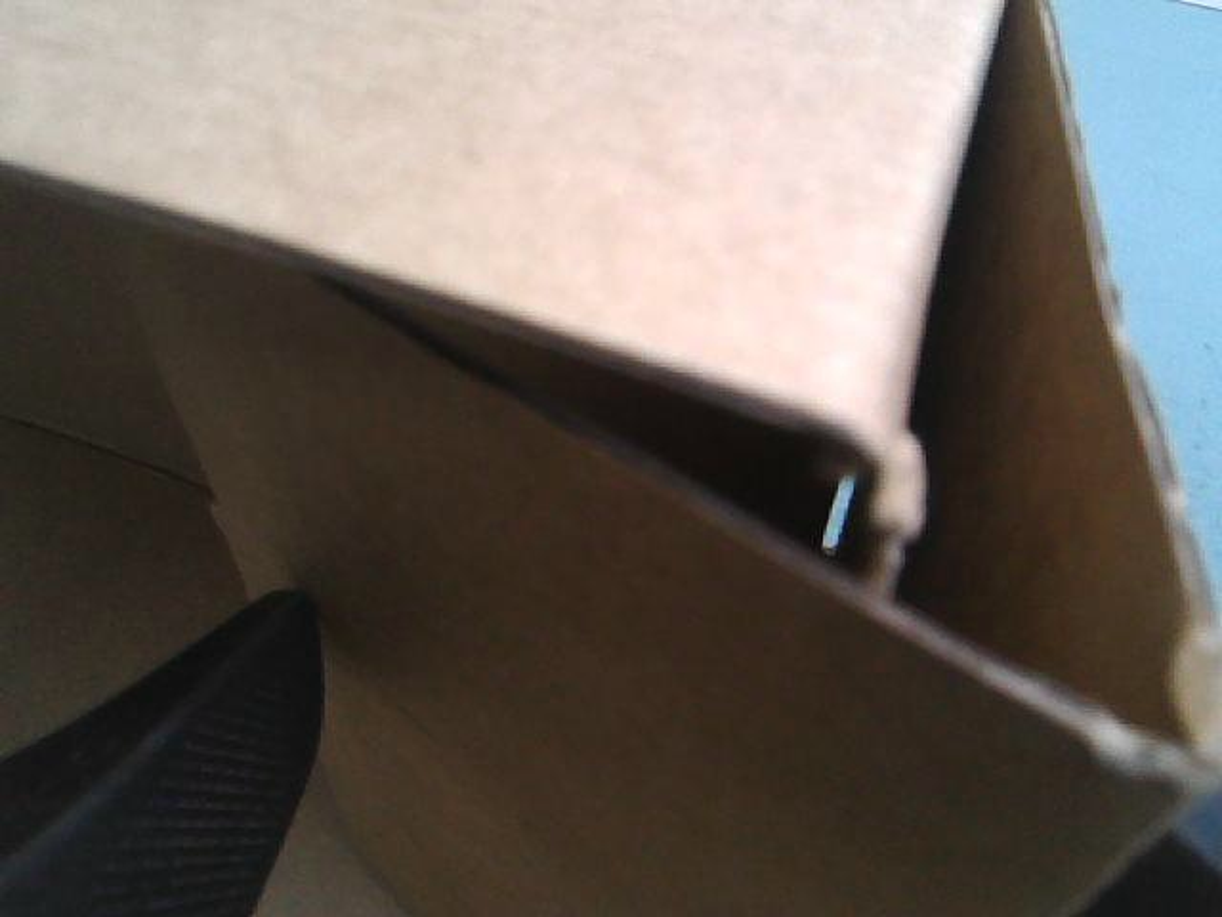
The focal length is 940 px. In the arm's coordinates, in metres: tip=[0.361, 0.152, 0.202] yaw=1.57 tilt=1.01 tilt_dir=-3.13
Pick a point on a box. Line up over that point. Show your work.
Box: at (749, 572)
Where the gripper would land: (613, 870)
Offset right in the image: about 0.009 m
Offset up in the image: about -0.017 m (as if seen from straight overhead; perspective puts the point's pixel above the landing spot)
Image right, in the arm's axes = (cos(yaw), sin(yaw)) = (cos(1.57), sin(1.57)) = (0.001, 1.000)
Image up, in the arm's axes = (-sin(yaw), cos(yaw)) = (-1.000, 0.001)
Move = offset right * image right + offset up * image up = 0.009 * (0.001, 1.000) + (-0.017) * (-1.000, 0.001) = (0.017, 0.009) m
Target = tip + move = (0.361, 0.152) + (0.017, 0.009) = (0.378, 0.161) m
Length of the move = sqrt(0.017^2 + 0.009^2) = 0.019 m
Already lined up (within 0.02 m)? 0.019 < 0.02, so yes
